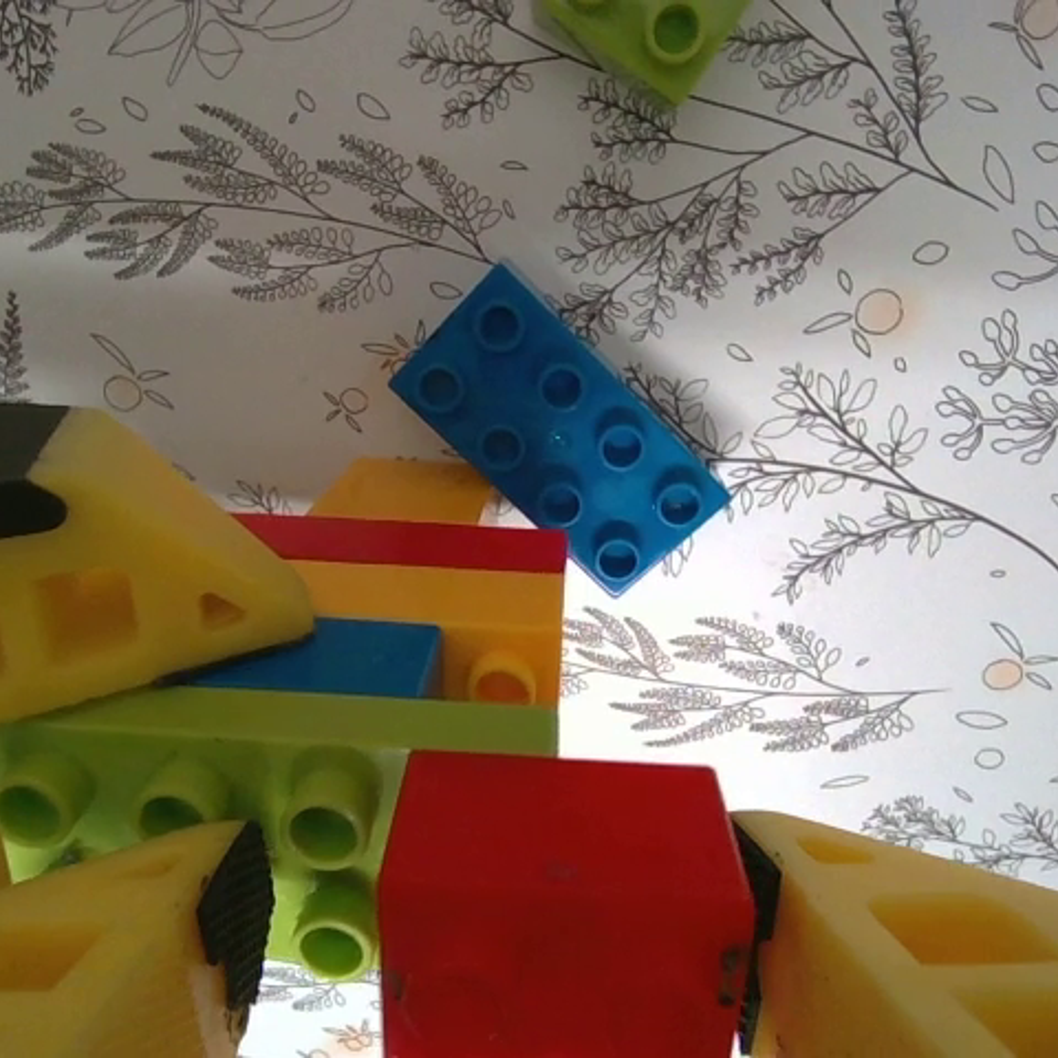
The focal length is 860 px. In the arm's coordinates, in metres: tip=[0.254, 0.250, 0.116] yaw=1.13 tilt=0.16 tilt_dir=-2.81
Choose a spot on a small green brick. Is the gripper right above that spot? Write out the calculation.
Small green brick: at (655, 42)
Spot straight below the gripper: (489, 856)
Error right in the picture ≈ 0.020 m
Error up in the picture ≈ 0.093 m
Picture right, in the arm's axes = (cos(yaw), sin(yaw)) = (cos(1.13), sin(1.13)) = (0.427, 0.904)
Picture up, in the arm's axes = (-sin(yaw), cos(yaw)) = (-0.904, 0.427)
Move = error right × picture right + error up × picture up = 0.020 × (0.427, 0.904) + 0.093 × (-0.904, 0.427) = (-0.076, 0.058) m
Target = tip + move = (0.254, 0.250) + (-0.076, 0.058) = (0.178, 0.308) m
Distance to move = √((-0.076)² + 0.058²) = 0.096 m
Lined up (within 0.02 m)? 0.096 ≥ 0.02, so no
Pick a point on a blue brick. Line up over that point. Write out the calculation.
Blue brick: at (503, 380)
Spot straight below the gripper: (489, 856)
Error right in the picture ≈ -0.005 m
Error up in the picture ≈ 0.039 m
Picture right, in the arm's axes = (cos(yaw), sin(yaw)) = (cos(1.13), sin(1.13)) = (0.427, 0.904)
Picture up, in the arm's axes = (-sin(yaw), cos(yaw)) = (-0.904, 0.427)
Move = error right × picture right + error up × picture up = -0.005 × (0.427, 0.904) + 0.039 × (-0.904, 0.427) = (-0.037, 0.012) m
Target = tip + move = (0.254, 0.250) + (-0.037, 0.012) = (0.217, 0.262) m
Distance to move = √((-0.037)² + 0.012²) = 0.039 m
Lined up already (within 0.02 m)? 0.039 ≥ 0.02, so no
